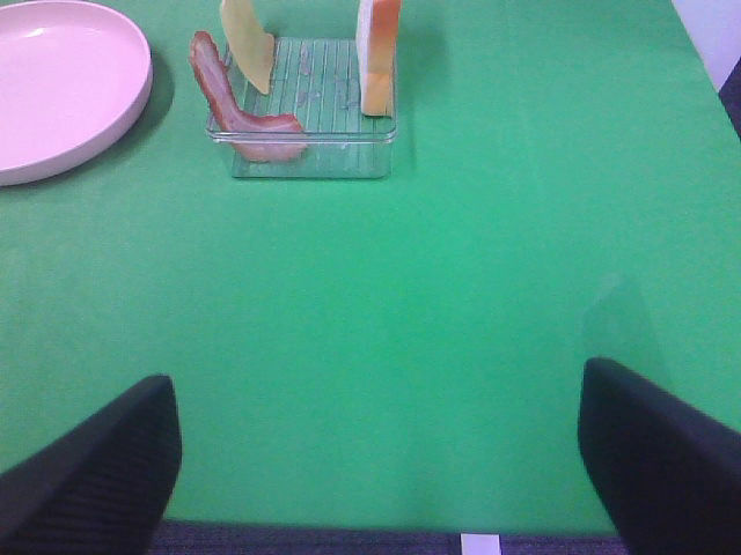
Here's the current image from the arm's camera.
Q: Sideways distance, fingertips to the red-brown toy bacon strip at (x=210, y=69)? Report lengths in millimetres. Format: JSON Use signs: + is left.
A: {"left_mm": 104}
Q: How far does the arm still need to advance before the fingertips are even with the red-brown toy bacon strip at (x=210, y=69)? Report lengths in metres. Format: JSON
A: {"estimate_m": 0.322}
